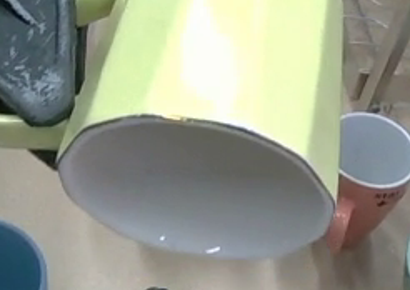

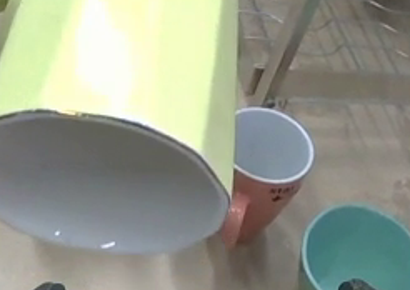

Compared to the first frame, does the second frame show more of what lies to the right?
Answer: yes
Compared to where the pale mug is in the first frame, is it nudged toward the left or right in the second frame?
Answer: left
